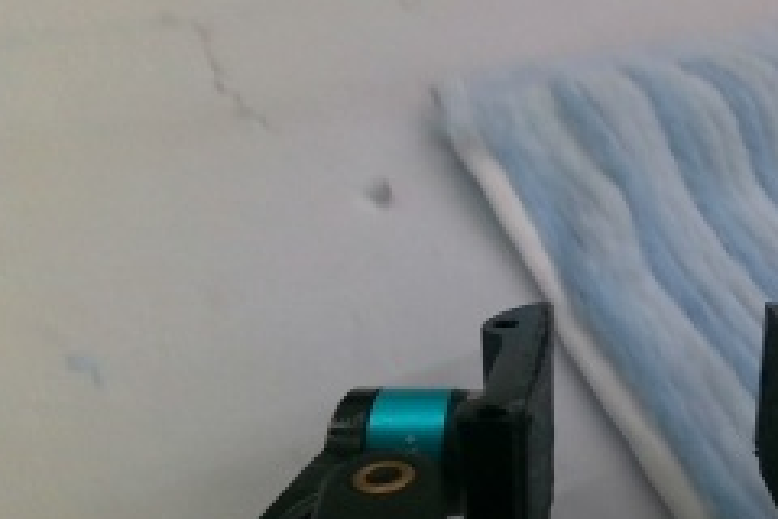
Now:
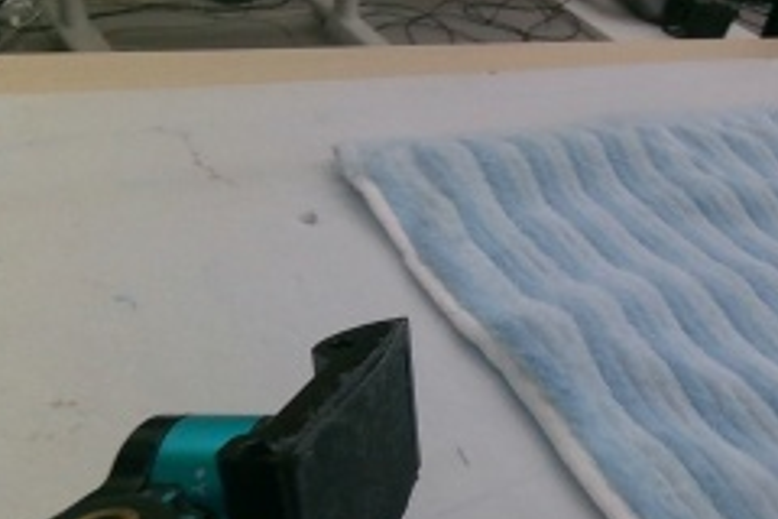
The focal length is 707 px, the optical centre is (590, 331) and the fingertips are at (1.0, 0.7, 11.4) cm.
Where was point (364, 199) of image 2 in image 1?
[481, 189]
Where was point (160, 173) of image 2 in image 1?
[162, 106]
